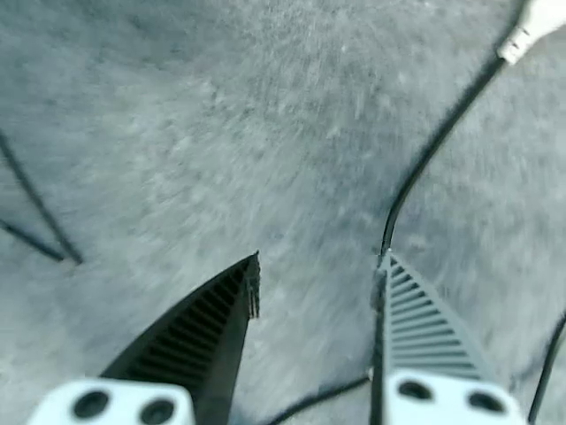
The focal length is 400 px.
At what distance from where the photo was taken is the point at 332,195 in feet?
0.82

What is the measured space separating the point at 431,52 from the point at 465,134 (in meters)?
0.05

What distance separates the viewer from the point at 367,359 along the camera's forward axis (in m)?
0.25

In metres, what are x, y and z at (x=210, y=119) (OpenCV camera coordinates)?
(-0.048, -0.060, 0.262)

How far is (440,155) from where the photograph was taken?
0.24m

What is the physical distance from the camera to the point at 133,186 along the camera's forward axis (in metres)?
0.27

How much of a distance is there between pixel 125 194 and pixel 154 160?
3.1 centimetres

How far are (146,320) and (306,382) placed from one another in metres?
0.12

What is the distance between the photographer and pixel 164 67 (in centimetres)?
26.5

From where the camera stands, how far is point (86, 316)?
28.1 cm

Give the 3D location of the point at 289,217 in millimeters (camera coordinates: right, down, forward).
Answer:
(4, 4, 255)

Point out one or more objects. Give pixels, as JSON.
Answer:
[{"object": "black cord", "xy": [422, 165]}]

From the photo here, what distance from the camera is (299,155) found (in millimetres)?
253

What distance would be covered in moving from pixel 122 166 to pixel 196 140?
0.181 feet

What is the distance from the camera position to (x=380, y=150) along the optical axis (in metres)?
0.24
